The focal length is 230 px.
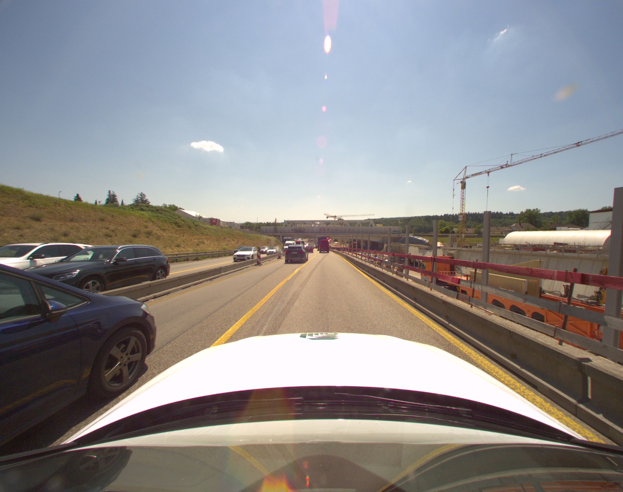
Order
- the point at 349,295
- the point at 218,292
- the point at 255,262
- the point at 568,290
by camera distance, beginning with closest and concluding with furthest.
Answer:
the point at 568,290 → the point at 349,295 → the point at 218,292 → the point at 255,262

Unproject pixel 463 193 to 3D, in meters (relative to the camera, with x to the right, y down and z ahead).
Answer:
(45.29, -15.61, 71.35)

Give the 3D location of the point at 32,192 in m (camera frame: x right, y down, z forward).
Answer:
(-25.56, -4.68, 21.03)

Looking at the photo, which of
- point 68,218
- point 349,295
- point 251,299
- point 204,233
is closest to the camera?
point 251,299

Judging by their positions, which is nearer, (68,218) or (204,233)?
(68,218)

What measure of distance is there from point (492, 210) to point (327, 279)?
29.6 feet

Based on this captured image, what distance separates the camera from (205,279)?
1023cm

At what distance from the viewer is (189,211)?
69331 mm

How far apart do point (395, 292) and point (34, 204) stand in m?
29.5

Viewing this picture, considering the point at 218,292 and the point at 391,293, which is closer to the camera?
the point at 391,293

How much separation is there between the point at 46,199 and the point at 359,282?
29899 mm

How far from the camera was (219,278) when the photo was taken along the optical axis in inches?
442

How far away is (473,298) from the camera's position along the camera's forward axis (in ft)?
17.4

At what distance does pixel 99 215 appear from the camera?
2545cm

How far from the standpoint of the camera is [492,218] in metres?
11.7

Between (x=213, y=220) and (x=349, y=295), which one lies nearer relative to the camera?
(x=349, y=295)

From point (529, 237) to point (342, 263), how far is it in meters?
75.6

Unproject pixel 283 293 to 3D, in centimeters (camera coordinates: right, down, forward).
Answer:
(-101, 152, 741)

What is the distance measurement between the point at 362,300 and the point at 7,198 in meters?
28.8

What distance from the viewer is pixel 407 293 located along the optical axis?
6402 millimetres

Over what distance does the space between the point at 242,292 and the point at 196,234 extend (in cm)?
3941

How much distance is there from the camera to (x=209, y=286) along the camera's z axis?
28.6 ft

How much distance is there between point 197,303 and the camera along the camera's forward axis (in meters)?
6.24
